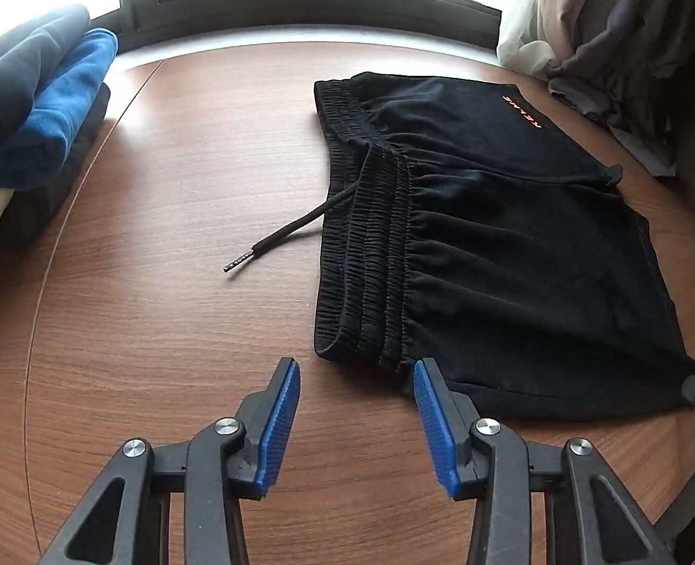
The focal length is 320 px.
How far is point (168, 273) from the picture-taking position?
0.524 ft

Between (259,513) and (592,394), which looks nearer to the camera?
(259,513)

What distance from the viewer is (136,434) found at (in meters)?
0.12

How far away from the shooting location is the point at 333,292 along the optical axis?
0.525 feet

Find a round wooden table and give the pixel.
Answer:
(160, 295)

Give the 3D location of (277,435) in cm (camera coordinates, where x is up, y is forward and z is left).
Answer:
(-4.2, 8.1, 2.0)

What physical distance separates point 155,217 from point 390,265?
0.492 feet

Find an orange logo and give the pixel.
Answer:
[520,110]

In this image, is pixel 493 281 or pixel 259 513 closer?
pixel 259 513

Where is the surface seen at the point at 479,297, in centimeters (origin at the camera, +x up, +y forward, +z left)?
(-0.8, 16.2, -7.0)

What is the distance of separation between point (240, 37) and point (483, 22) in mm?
468

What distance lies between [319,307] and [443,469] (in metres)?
0.10

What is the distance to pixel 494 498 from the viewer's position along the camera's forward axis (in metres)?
0.05

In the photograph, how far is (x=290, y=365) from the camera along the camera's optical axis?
0.360 feet

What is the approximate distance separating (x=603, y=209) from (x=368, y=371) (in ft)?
0.90

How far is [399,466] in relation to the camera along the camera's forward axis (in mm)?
125

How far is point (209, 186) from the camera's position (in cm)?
19.7

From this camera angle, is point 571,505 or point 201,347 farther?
point 201,347

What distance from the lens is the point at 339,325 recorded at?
145 mm

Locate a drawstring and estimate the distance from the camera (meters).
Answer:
(282,236), 0.180 meters
